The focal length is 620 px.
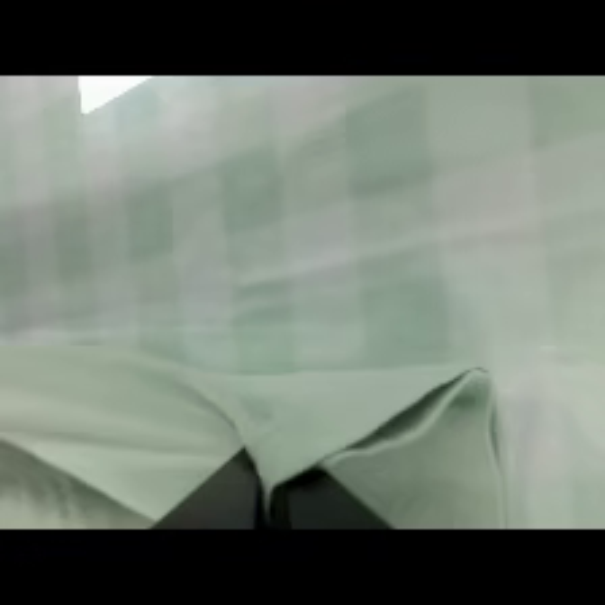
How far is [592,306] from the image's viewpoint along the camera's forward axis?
23.8cm

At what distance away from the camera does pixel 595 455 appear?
0.242 meters

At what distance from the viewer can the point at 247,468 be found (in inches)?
6.55

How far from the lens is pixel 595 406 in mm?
241

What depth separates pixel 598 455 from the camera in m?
0.242

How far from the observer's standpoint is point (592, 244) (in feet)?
0.777

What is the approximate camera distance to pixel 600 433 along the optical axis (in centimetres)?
24.0

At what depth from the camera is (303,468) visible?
0.168m

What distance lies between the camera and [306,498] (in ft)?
0.481
